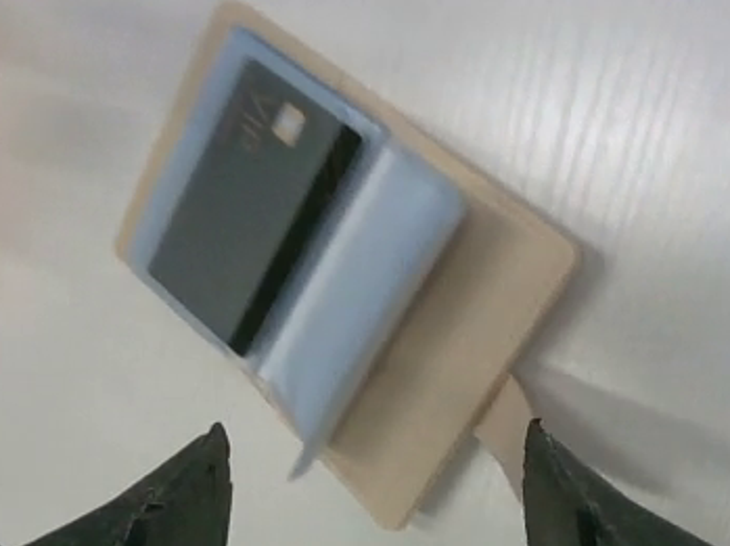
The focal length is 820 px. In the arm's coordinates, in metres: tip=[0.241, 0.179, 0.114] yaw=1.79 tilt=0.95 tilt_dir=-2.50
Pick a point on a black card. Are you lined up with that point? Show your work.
Black card: at (275, 162)
Spot straight below the gripper: (556, 402)
Gap right in the picture ≈ -0.090 m
Gap up in the picture ≈ 0.074 m
Picture right, in the arm's axes = (cos(yaw), sin(yaw)) = (cos(1.79), sin(1.79)) = (-0.217, 0.976)
Picture up, in the arm's axes = (-sin(yaw), cos(yaw)) = (-0.976, -0.217)
Move = gap right * picture right + gap up * picture up = -0.090 * (-0.217, 0.976) + 0.074 * (-0.976, -0.217) = (-0.053, -0.104) m
Goal = tip + move = (0.241, 0.179) + (-0.053, -0.104) = (0.188, 0.075) m
Distance to move = sqrt((-0.053)^2 + (-0.104)^2) = 0.117 m
Lined up (within 0.02 m)? 0.117 >= 0.02, so no
